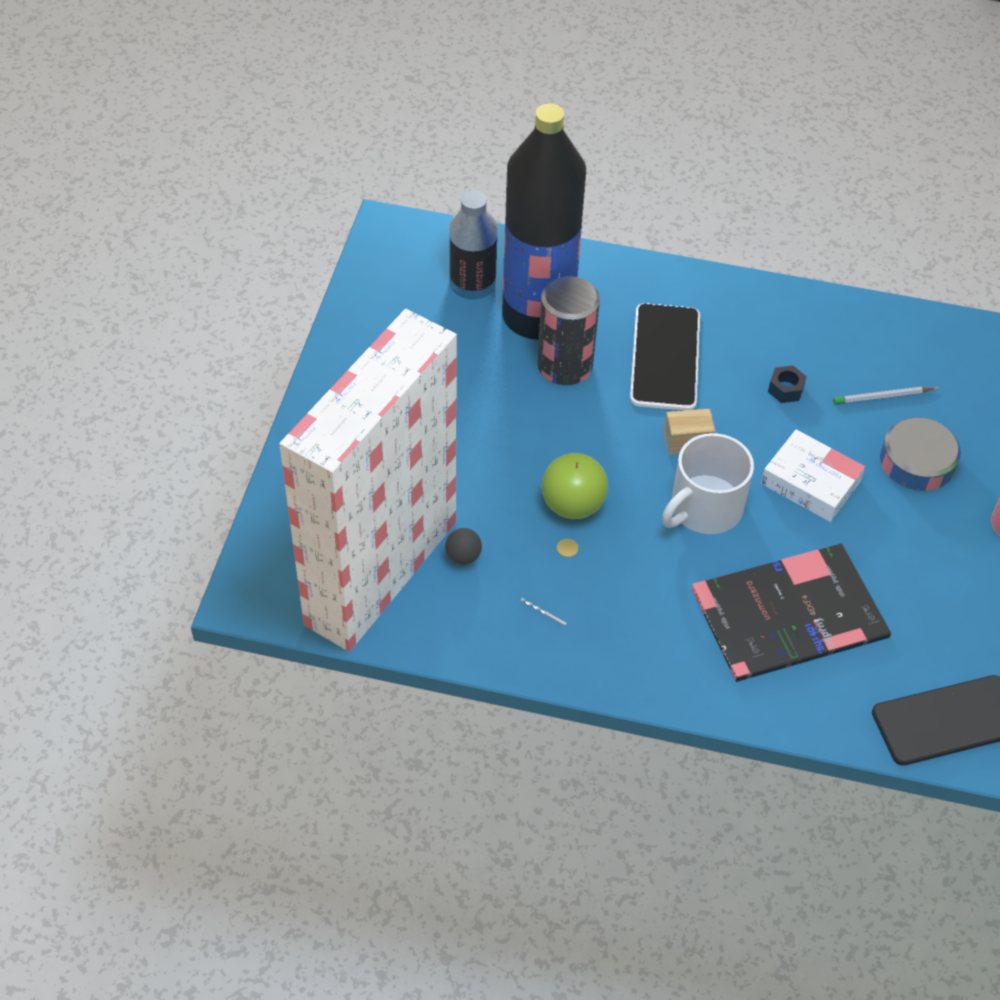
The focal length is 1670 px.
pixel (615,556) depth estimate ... 6.0 ft
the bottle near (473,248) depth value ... 6.5 ft
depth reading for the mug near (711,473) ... 6.2 ft
